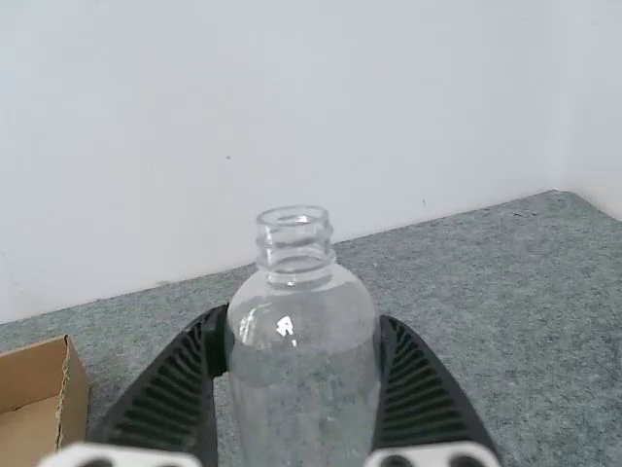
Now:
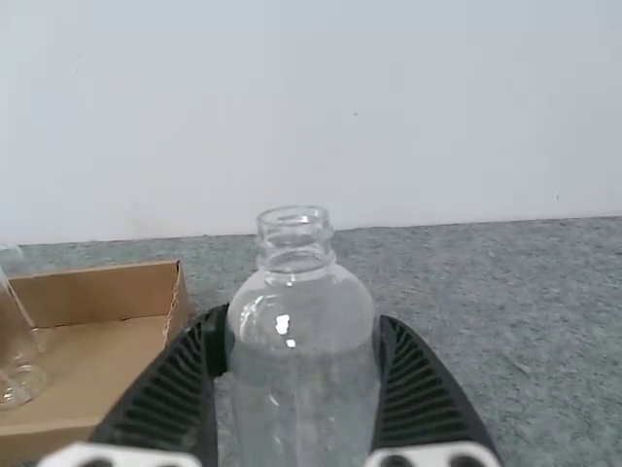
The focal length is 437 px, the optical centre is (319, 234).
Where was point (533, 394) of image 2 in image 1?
hidden
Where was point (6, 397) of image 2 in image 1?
out of view
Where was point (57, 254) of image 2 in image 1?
out of view
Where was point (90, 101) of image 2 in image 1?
out of view
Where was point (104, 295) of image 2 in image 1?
out of view
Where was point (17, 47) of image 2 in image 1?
out of view
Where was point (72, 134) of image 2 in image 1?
out of view
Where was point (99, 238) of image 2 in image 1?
out of view
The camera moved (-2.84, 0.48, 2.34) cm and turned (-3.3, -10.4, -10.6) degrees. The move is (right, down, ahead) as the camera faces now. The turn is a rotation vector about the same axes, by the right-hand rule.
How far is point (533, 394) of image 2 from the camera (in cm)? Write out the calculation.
Match in image 1: hidden, so can't triangulate
Estimated depth ≈ 29.3 cm
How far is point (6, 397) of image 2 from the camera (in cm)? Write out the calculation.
Match in image 1: out of view, so can't triangulate
Estimated depth ≈ 30.7 cm
